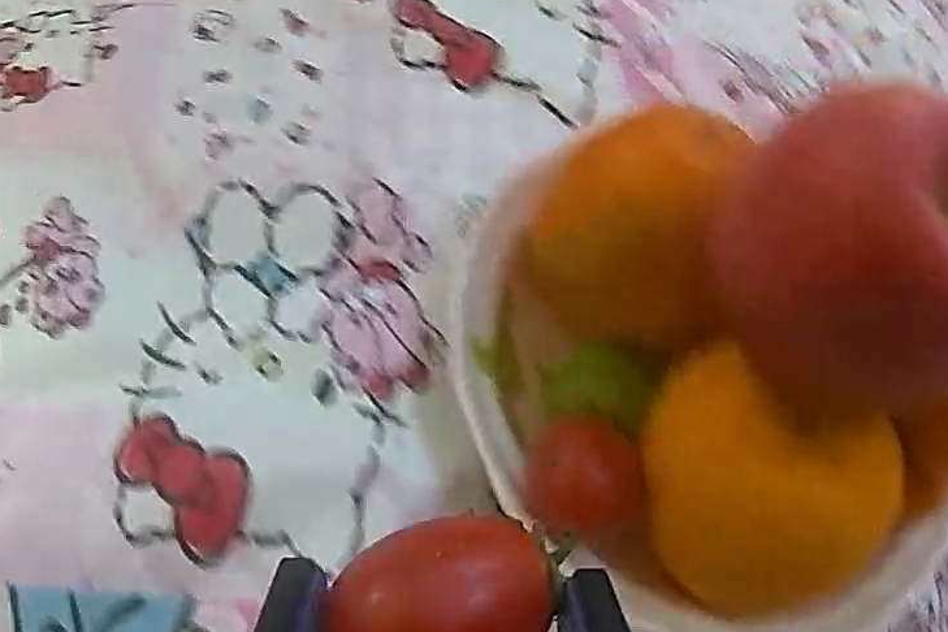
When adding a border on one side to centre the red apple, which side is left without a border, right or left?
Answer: left
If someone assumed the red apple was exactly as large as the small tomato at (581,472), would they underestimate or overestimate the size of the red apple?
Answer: underestimate
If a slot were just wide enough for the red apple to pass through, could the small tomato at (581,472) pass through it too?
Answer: yes
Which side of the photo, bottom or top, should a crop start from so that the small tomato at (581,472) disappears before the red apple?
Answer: bottom
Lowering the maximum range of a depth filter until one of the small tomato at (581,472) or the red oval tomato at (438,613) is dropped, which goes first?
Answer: the small tomato
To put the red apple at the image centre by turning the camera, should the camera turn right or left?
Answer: right
